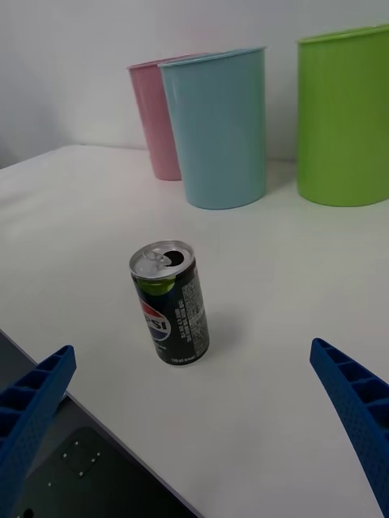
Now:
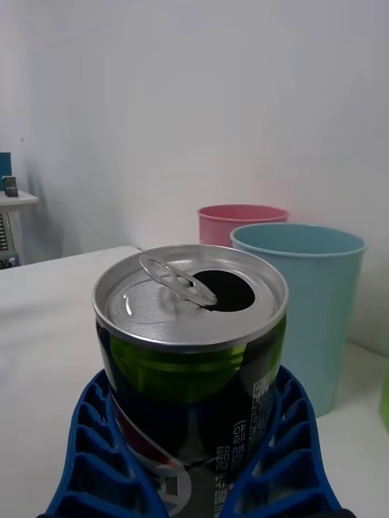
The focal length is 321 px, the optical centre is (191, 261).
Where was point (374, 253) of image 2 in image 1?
[282, 73]
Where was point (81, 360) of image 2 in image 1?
[61, 218]
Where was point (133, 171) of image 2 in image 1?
[51, 58]
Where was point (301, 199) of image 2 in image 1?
[217, 39]
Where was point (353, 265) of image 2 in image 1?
[256, 61]
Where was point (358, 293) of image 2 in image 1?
[276, 115]
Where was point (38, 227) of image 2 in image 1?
out of view
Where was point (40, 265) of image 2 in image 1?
out of view
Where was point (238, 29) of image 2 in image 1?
out of view
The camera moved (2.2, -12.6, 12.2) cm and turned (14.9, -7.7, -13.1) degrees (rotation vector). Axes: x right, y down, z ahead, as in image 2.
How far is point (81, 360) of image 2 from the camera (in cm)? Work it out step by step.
Match in image 1: (61, 218)
Lens distortion: small
Corrected for the turn = (61, 218) rotated by (-14.9, 7.7, 13.1) degrees = (113, 279)
Shift in y = 279 - 360 = -81 px
Pixels from centre = 279 - 261 = 18 px
Depth = (focal length × move down - pixels from centre × move ahead) / shift = (321 × (-12.6) - 18 × 12.2) / (-81) = (-4044.6 - 219.6) / (-81) = -4264.2 / (-81) = 52.6 cm
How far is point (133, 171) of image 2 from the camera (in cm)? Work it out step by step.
Match in image 1: (51, 58)
Lens distortion: too large to triangulate
Estimated depth ≈ 103.8 cm
